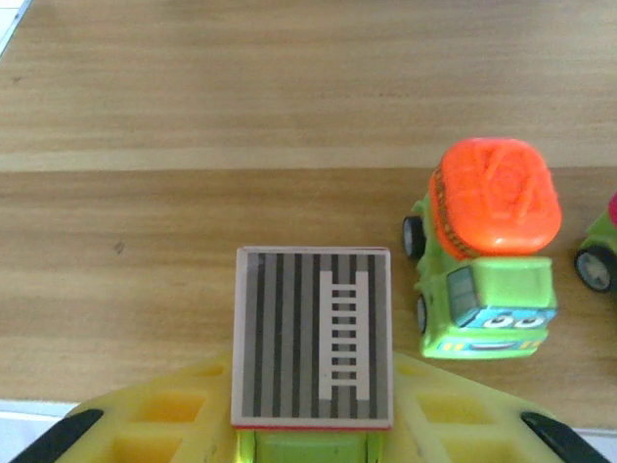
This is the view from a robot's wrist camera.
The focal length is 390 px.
[request] I need to know if the spot at (x=115, y=274) is closer than 8cm to the camera.
[1] Yes
[2] No
[reply] 2
[request] depth from camera for the spot at (x=47, y=20)
[1] 18.6cm
[2] 9.5cm
[reply] 1
[request] If I'm looking through this camera, how far away is the spot at (x=355, y=91)?
[1] 32.3cm
[2] 15.0cm
[reply] 2
[request] What's the distance to the spot at (x=402, y=61) from the camera position?
[1] 15.6cm
[2] 22.9cm
[reply] 1
[request] How far into the scene is the spot at (x=289, y=309), counting from the camera?
[1] 6.4cm
[2] 12.3cm
[3] 3.3cm
[reply] 1
[request] distance from camera to the spot at (x=245, y=290)?
[1] 6.5cm
[2] 10.9cm
[reply] 1
[request] How far into the scene is the spot at (x=313, y=256), counting from the camera?
[1] 4.0cm
[2] 6.5cm
[reply] 2
